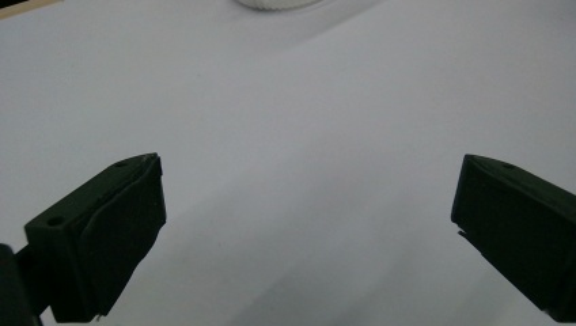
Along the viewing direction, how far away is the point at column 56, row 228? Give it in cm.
5.5 cm
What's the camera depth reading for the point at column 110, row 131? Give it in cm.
19.1 cm
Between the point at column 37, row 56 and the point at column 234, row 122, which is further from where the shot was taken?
The point at column 37, row 56
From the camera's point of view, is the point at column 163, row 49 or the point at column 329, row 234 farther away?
The point at column 163, row 49
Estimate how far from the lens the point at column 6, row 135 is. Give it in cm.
19.3 cm
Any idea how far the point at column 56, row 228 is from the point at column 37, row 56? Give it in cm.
28.1 cm
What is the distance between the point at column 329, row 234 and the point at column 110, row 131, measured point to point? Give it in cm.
15.5 cm
